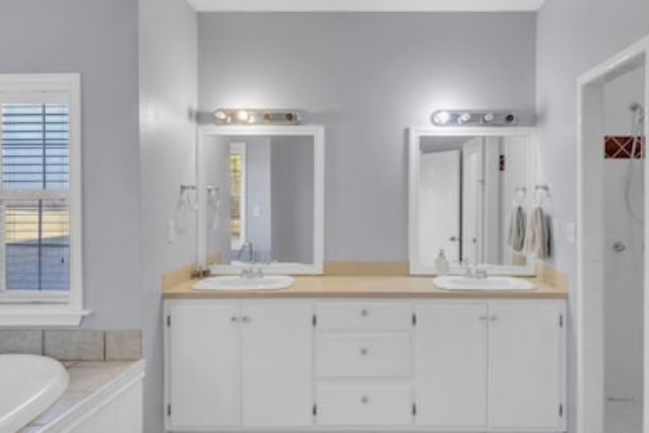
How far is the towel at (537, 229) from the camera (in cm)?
346.1
